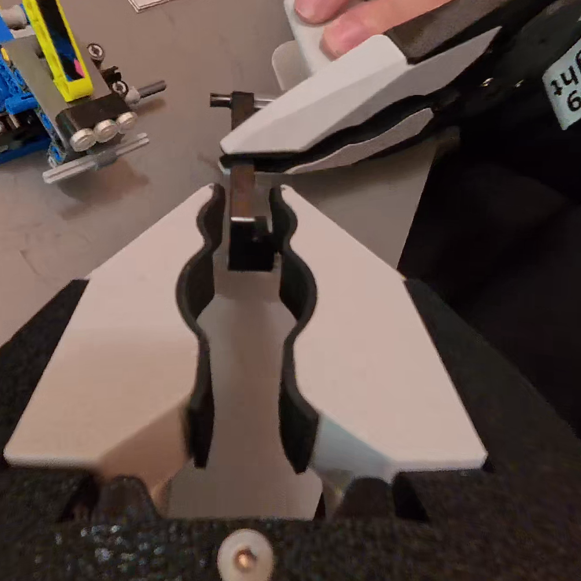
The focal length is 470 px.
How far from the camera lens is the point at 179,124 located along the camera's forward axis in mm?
204

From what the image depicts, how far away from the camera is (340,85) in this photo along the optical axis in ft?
0.477

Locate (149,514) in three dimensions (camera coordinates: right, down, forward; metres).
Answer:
(-0.018, 0.027, 0.060)

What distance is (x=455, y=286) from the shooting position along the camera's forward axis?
0.288 m

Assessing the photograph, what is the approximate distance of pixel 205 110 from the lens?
213mm

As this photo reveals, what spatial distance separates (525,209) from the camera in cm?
30.9

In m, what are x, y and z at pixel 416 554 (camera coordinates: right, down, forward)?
(0.013, 0.028, 0.056)

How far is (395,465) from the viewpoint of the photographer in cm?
6.8

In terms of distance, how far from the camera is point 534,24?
0.165 metres

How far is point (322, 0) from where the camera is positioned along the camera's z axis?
15.8cm

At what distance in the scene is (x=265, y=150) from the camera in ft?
0.499
